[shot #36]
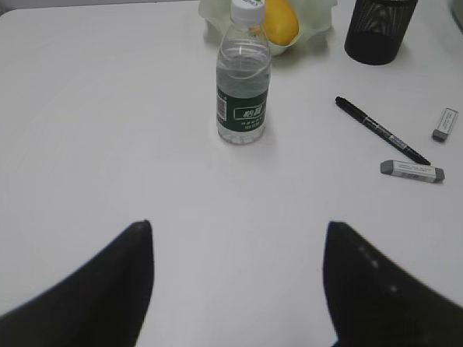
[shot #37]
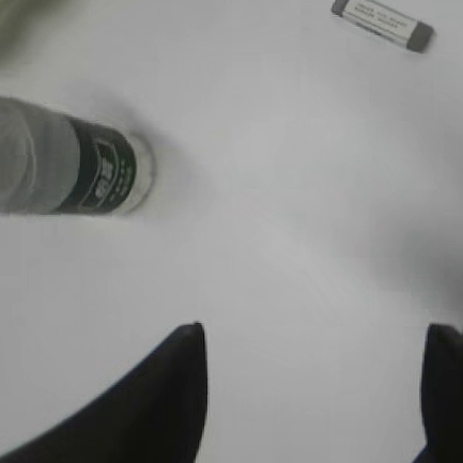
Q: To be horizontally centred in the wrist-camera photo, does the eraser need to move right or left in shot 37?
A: Left.
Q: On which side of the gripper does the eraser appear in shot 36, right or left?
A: Right.
